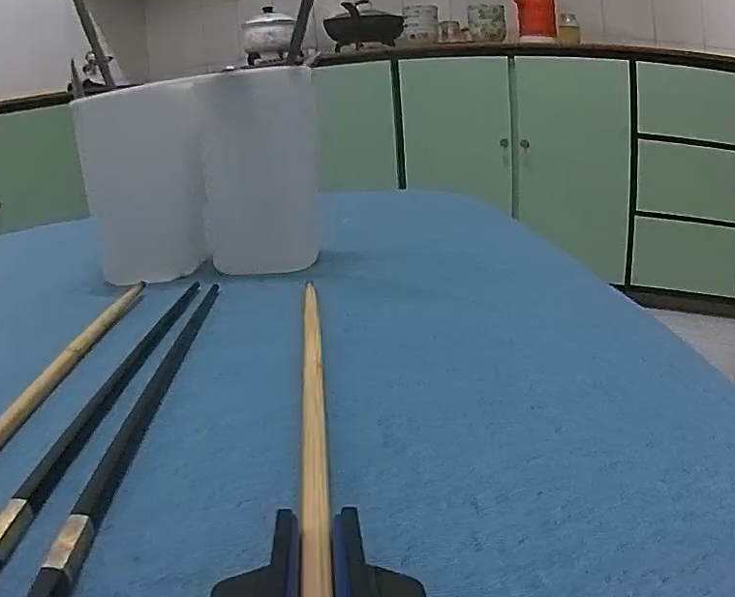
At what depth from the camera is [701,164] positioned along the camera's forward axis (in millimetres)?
1529

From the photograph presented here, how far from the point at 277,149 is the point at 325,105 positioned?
1.698 metres

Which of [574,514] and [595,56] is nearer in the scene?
[574,514]

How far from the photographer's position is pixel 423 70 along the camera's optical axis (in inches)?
69.64

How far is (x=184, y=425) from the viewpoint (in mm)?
186

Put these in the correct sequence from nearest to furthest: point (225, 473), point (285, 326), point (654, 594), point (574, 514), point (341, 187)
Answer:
point (654, 594) → point (574, 514) → point (225, 473) → point (285, 326) → point (341, 187)

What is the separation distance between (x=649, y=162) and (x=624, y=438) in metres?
1.673

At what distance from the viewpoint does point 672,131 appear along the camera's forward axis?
5.032 feet

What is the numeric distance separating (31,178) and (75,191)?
0.195m

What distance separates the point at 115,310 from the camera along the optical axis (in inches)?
11.56

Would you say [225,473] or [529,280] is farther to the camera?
[529,280]

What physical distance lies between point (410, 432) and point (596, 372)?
0.082 metres

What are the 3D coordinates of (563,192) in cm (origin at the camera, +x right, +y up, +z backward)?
(59.2, 33.1, -172.7)

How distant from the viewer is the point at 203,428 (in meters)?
0.184

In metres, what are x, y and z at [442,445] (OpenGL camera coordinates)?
(0.022, -0.043, -0.170)

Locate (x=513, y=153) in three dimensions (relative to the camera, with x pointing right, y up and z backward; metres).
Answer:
(0.447, 0.447, -1.750)

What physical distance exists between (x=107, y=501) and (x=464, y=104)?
5.837 ft

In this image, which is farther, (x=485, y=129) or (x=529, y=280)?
(x=485, y=129)

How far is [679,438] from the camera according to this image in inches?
6.55

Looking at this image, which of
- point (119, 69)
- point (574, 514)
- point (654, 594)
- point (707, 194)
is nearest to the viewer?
point (654, 594)

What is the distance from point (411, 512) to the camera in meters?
0.142

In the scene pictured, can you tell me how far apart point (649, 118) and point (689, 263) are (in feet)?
1.468

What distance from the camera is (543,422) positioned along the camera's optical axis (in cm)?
18.0
